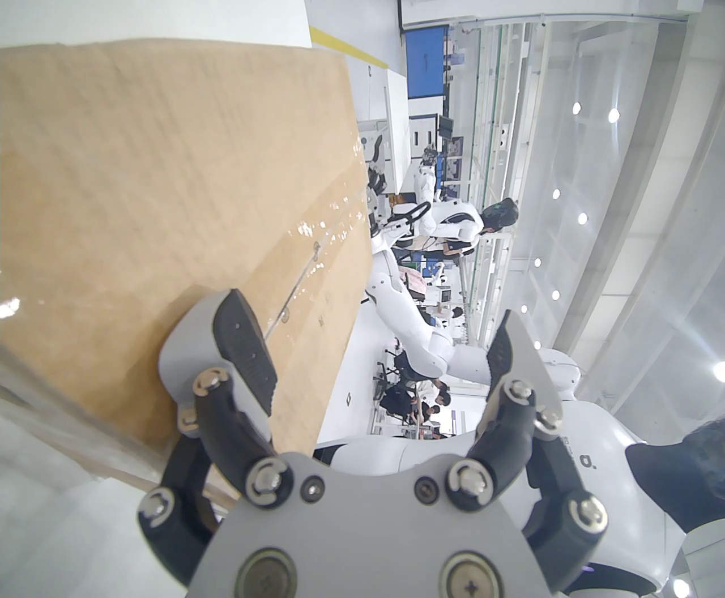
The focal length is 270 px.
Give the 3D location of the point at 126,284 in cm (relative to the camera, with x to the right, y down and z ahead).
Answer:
(-6.7, -0.4, 7.1)

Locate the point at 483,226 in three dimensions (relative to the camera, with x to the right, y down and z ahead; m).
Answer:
(0.803, -0.517, 1.910)

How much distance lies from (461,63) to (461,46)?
14.42 inches

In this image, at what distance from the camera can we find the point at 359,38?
3.08 meters

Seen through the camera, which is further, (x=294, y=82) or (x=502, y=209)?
(x=502, y=209)

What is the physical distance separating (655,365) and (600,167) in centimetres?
466.3

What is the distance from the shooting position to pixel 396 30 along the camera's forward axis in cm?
529.9

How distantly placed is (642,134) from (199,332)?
8774 mm

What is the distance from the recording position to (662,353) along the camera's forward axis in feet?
16.33

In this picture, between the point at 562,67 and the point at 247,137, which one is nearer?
the point at 247,137

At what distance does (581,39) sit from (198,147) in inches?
367.89

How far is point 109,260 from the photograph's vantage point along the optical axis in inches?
2.62

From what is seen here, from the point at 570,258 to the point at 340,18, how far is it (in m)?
7.38

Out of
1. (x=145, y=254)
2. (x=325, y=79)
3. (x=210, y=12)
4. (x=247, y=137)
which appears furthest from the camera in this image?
(x=210, y=12)

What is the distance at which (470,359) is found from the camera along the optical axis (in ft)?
2.04

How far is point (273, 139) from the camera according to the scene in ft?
0.51

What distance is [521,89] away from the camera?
649.5 centimetres

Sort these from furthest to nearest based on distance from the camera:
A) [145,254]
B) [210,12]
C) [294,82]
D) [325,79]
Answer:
1. [210,12]
2. [325,79]
3. [294,82]
4. [145,254]

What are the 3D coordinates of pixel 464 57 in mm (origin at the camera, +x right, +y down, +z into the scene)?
(2404, -6190, 6577)

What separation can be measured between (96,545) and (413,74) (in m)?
8.47

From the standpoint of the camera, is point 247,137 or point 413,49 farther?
point 413,49

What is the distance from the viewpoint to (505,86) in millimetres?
6654

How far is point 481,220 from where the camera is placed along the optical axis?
1.92 meters
